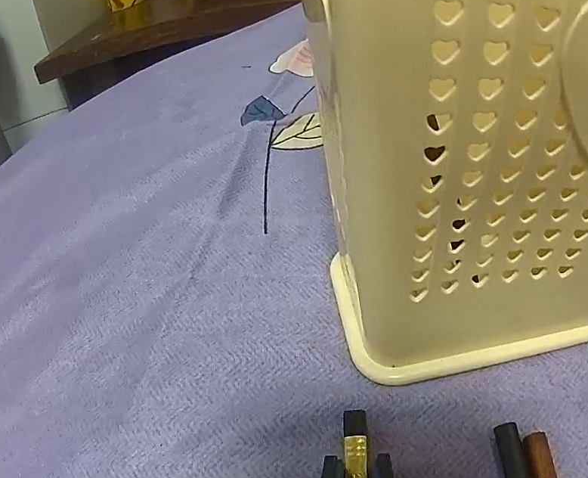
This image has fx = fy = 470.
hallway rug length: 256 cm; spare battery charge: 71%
Need depth of point (299, 456) from the camera. Say it as you would aloud. twelve centimetres
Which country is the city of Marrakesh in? Morocco
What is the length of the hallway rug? The hallway rug is 256 cm long.
For my depth test, please say which of point (66, 107) and point (468, 195) is the farther object. point (66, 107)
Next: point (17, 159) or the cream utensil holder @ (546, 131), which is closer to the camera? the cream utensil holder @ (546, 131)
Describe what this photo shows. A cream plastic basket with rows of heart-shaped holes stands on a purple cloth decorated with a leafy plant design. Some thin dark and brown sticks, along with a gold-banded tip, poke into view at the bottom edge. Part of a brown wooden surface is visible in the background.
I'd like the distance from the camera to point (91, 128). Say it as you would aloud. thirty-two centimetres
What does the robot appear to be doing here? It seems to be handling a thin, pencil-like object near a basket, perhaps to put it inside.
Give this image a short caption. Cream heart-hole basket on purple cloth
